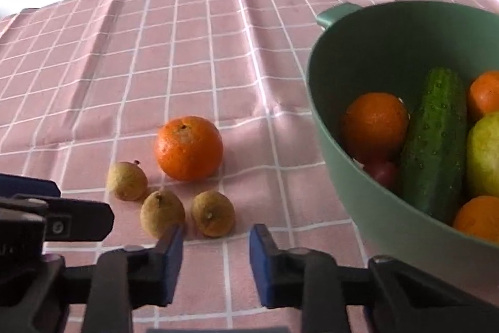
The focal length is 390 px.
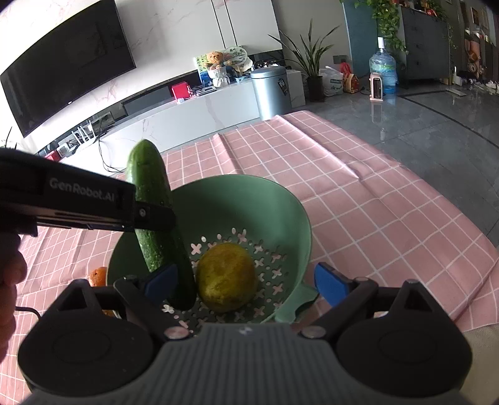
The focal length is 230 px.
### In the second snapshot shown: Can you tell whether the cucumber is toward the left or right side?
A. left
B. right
A. left

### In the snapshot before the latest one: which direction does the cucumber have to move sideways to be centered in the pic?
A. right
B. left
B. left

